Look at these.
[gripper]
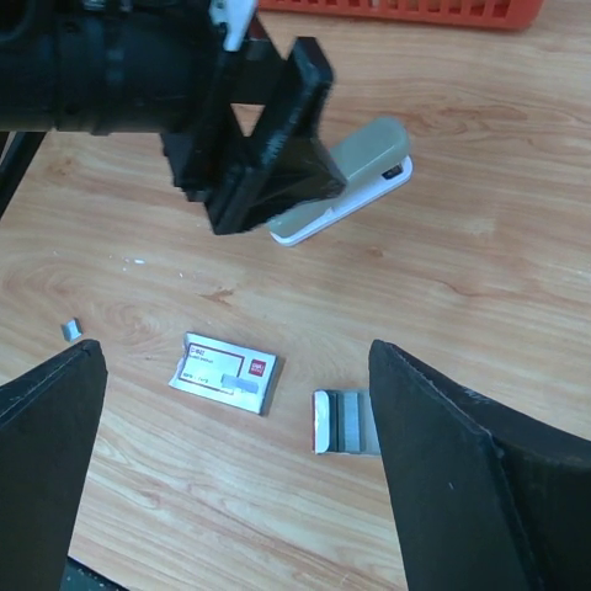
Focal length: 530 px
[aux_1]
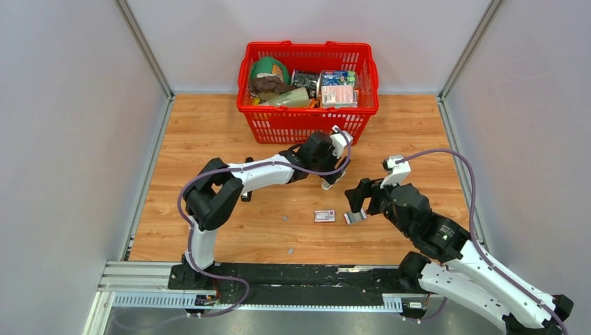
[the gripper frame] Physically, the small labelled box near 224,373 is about 67 millimeters in length.
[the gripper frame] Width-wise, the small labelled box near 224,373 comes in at 39 millimeters.
